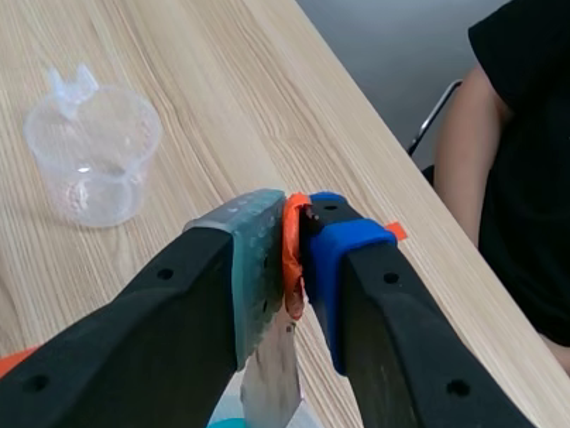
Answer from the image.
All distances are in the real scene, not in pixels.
* **d(point (521, 291), point (3, 314)):** 561 mm
* **more remote of point (521, 291) and point (40, 52):** point (521, 291)
* **point (495, 408) depth estimate:** 61 mm
* **point (164, 120) depth estimate:** 559 mm
* **3D dist point (164, 120) to point (495, 408):** 530 mm
* **point (3, 314) z distance from camera:** 423 mm
* **farther of point (347, 6) and point (122, 110):** point (347, 6)
* **dist point (122, 110) to point (40, 52):** 178 mm
